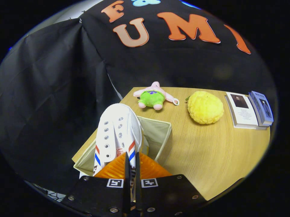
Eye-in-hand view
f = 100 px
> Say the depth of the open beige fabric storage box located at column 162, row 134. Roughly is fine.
roughly 11 inches
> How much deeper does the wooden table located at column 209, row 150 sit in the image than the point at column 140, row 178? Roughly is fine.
roughly 8 inches
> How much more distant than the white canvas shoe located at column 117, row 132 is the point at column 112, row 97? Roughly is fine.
roughly 37 inches
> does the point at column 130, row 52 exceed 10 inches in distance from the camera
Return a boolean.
true
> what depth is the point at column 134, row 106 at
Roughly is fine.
roughly 25 inches
